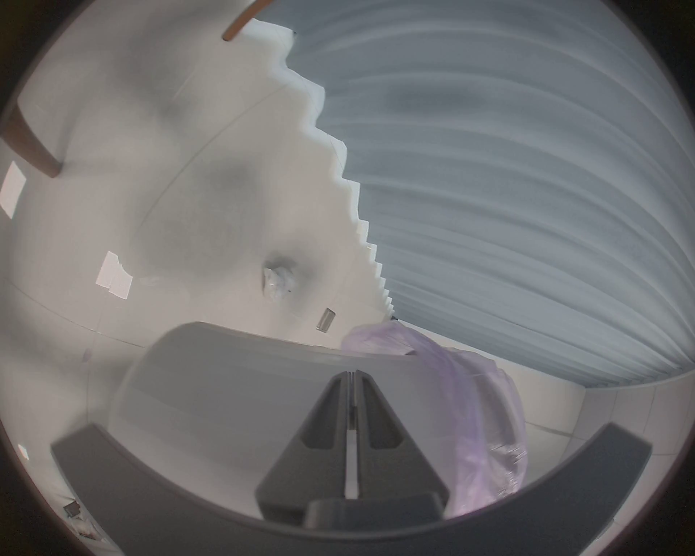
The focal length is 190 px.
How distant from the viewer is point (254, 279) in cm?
51.3

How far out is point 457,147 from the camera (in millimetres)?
388

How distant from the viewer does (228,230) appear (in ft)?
1.314

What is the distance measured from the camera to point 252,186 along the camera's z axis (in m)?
0.412

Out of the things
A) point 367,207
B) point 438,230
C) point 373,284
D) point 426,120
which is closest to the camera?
point 426,120

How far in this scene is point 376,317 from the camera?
1.755 metres

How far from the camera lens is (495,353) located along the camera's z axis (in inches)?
64.13

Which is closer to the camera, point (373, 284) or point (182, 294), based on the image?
point (182, 294)

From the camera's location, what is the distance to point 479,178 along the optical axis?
1.375ft

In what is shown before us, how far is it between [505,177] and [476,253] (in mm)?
347

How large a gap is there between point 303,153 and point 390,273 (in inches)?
36.63

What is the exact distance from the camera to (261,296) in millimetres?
553

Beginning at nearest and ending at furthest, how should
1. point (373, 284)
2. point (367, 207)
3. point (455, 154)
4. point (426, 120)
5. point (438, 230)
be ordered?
point (426, 120), point (455, 154), point (438, 230), point (367, 207), point (373, 284)

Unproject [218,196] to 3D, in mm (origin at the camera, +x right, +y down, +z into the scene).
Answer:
(-288, -185, 350)

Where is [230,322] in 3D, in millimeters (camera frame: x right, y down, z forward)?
(-333, 126, 476)

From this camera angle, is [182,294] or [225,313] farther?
[225,313]

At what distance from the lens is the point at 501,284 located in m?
0.718

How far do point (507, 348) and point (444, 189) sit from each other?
5.659 feet

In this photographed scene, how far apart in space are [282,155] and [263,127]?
9.4 cm

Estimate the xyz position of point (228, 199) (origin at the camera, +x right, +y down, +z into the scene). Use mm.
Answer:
(-276, -185, 371)

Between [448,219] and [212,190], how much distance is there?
0.721 metres

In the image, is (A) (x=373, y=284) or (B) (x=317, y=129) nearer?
(B) (x=317, y=129)

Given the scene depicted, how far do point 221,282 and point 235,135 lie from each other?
1.171 ft
